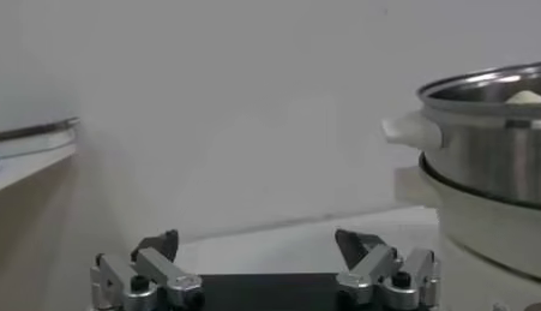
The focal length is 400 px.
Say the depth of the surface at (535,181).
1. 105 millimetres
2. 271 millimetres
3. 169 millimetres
2.
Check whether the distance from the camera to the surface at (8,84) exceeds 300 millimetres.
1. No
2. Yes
2.
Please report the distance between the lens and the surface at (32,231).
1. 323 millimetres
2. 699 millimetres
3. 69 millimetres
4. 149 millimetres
2.
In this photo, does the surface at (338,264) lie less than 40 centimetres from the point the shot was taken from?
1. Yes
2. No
2.
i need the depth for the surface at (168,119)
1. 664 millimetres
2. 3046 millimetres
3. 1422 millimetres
1.
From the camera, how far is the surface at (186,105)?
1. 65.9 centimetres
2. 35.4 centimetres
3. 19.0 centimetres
1.
